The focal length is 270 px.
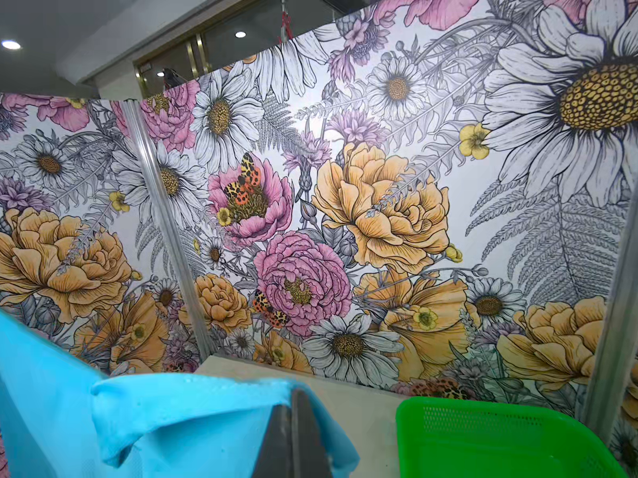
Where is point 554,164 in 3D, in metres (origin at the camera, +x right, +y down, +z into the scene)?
(0.437, -0.129, 0.562)

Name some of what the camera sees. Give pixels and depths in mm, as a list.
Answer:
- green basket [496,434]: 650 mm

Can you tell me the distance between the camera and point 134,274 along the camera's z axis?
0.838 meters

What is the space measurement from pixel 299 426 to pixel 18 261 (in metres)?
0.879

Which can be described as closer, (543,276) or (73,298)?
(543,276)

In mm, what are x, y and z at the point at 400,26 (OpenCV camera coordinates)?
(159, -396, 578)

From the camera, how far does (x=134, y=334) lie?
32.62 inches

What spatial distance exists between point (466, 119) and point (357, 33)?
0.934 feet

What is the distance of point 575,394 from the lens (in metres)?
0.671

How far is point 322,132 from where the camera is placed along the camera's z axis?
693 millimetres

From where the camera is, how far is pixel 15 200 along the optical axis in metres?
0.571

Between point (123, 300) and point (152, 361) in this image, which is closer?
point (123, 300)

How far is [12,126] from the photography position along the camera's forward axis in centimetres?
57.5

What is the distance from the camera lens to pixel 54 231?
2.094 ft

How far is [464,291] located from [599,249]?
0.241 meters

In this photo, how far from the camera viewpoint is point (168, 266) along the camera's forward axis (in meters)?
0.958

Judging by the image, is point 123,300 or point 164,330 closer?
point 123,300

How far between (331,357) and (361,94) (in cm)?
73.5
